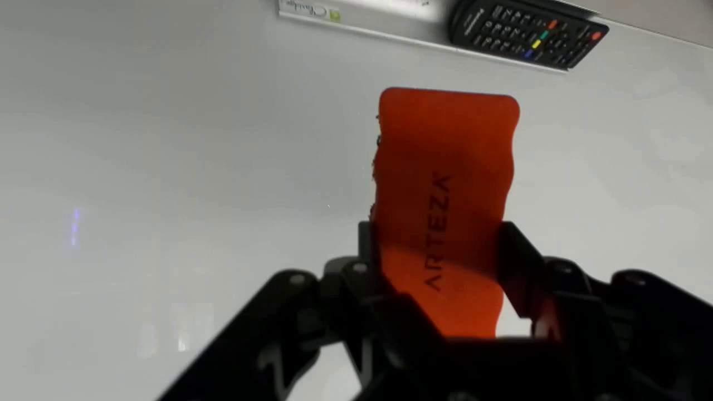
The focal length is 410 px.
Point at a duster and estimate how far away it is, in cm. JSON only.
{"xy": [445, 140], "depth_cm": 14.9}
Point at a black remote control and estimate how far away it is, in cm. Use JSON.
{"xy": [526, 33], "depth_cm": 37.5}
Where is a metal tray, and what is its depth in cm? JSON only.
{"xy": [379, 21], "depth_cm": 34.4}
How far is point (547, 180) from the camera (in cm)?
45.3
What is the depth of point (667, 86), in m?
0.506
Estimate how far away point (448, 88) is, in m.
0.386
